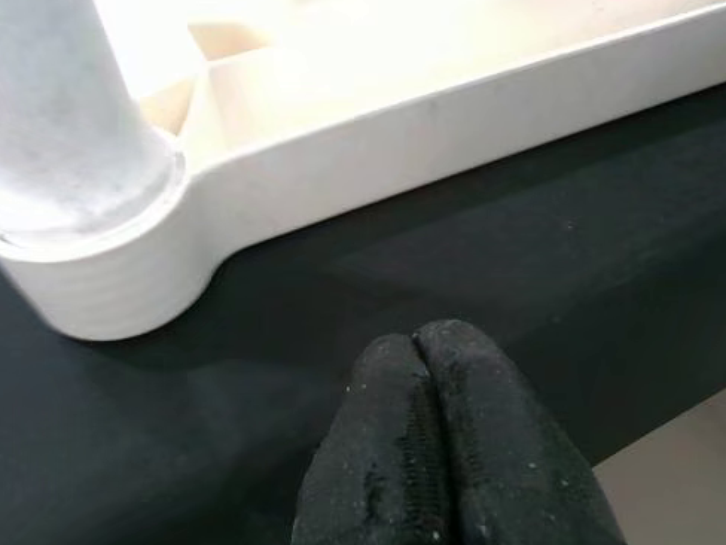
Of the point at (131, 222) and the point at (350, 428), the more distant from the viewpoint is the point at (131, 222).
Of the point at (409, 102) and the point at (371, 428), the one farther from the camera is the point at (409, 102).
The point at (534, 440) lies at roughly 6 cm from the camera.
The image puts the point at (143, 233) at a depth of 14 cm.
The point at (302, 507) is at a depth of 6 cm.
